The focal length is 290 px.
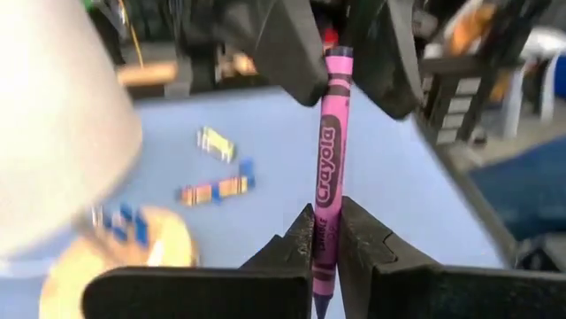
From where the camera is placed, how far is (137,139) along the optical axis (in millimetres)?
183

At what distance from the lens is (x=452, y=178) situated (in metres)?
0.384

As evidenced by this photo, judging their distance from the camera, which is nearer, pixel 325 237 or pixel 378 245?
pixel 378 245

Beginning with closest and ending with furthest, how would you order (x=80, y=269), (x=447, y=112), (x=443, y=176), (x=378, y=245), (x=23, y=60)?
(x=378, y=245), (x=23, y=60), (x=80, y=269), (x=443, y=176), (x=447, y=112)

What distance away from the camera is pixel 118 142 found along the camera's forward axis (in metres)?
0.166

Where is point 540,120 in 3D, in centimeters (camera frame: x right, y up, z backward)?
(96.3, 15.6, -106.9)

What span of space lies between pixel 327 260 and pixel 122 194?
396 mm

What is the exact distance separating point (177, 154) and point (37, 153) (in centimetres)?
33.5

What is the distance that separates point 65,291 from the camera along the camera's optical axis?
0.268 metres

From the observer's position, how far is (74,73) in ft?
0.452

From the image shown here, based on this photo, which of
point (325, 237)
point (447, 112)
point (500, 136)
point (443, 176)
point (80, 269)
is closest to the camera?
point (325, 237)

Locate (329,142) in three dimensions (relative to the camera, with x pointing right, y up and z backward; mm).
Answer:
(14, 6, -90)

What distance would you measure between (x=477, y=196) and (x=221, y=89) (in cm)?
47.3

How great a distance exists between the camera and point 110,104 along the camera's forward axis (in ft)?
0.526

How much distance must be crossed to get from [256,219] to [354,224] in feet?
0.933

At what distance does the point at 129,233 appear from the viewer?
299 mm

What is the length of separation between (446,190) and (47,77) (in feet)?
1.332

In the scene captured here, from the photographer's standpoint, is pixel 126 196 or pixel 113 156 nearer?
pixel 113 156

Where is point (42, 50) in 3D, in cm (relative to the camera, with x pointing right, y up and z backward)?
(-10.7, 5.0, -12.5)

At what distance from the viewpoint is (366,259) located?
6.2 centimetres

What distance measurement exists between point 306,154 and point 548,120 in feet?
3.806

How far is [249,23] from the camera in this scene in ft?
0.401

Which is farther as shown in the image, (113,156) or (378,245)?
(113,156)
